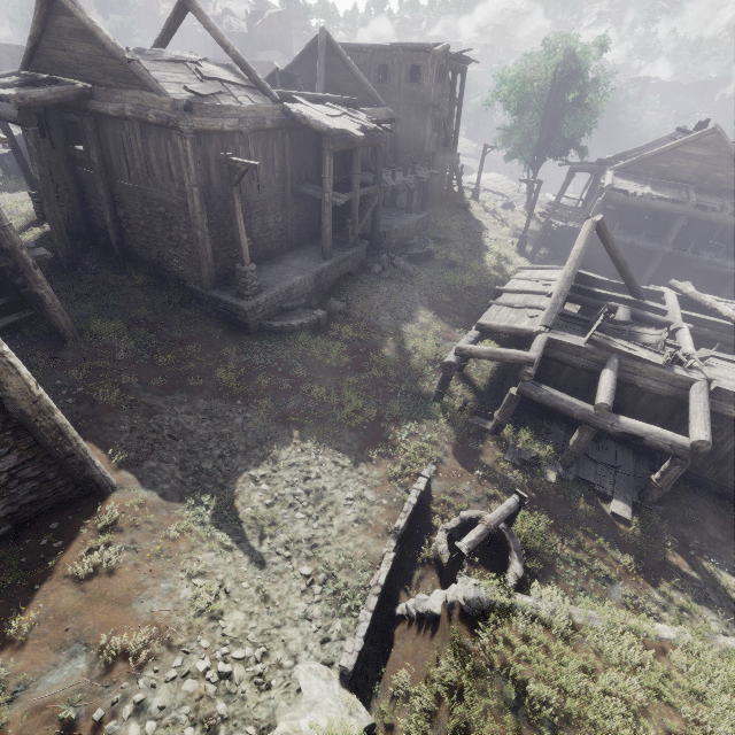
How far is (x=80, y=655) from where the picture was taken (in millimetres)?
5172

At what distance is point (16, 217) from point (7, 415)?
723 inches

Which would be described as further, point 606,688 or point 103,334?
point 103,334

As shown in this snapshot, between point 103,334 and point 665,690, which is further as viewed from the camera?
point 103,334

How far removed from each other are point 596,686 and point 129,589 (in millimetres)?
7075

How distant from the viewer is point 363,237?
20.8m

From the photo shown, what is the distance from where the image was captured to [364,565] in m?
8.62

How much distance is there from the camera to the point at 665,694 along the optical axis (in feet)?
15.5

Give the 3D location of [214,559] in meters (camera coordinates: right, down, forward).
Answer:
(-3.18, 3.99, 7.61)

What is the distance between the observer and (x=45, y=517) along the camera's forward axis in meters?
6.64

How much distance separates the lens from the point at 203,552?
7.65m

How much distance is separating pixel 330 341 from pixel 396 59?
21.7 meters

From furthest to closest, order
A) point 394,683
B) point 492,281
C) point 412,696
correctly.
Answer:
point 492,281, point 394,683, point 412,696

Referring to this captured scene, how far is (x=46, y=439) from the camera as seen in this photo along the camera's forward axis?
6.29m

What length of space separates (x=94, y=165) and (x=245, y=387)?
10.6m

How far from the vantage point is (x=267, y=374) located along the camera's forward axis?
1284cm

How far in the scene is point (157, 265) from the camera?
15.3m

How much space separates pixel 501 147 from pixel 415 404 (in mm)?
30088

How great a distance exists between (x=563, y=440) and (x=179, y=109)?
16.6 m

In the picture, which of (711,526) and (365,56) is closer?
(711,526)

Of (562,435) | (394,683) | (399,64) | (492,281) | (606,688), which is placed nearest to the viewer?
(606,688)

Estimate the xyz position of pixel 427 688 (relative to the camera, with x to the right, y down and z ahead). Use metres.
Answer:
(0.93, 4.93, 5.65)

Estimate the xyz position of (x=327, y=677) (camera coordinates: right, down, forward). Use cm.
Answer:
(-68, 531, 630)
